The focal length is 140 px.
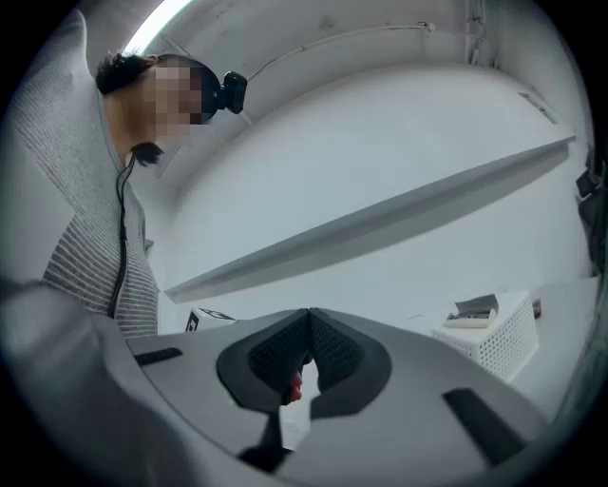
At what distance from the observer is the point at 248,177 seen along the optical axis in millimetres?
981

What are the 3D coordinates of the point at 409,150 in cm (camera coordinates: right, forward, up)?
(50.1, 54.2, 43.1)

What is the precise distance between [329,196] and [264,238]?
390 millimetres

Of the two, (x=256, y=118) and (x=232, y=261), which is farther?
(x=256, y=118)

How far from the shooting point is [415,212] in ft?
1.99

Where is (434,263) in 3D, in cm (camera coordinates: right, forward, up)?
(57.5, 51.5, -11.0)

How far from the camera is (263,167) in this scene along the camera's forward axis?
0.94 m

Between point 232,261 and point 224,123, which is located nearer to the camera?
point 232,261

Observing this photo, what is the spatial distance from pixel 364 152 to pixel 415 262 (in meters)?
0.58

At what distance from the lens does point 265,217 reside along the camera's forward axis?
77.8 centimetres

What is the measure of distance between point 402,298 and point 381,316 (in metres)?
0.12

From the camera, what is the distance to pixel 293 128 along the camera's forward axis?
96.5 cm

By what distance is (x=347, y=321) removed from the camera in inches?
3.30

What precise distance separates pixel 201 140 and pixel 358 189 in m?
2.03

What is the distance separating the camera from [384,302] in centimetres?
56.3

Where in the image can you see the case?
[473, 312]

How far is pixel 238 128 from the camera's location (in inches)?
55.07

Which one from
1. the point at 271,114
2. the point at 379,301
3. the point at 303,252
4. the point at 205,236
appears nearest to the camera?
the point at 379,301
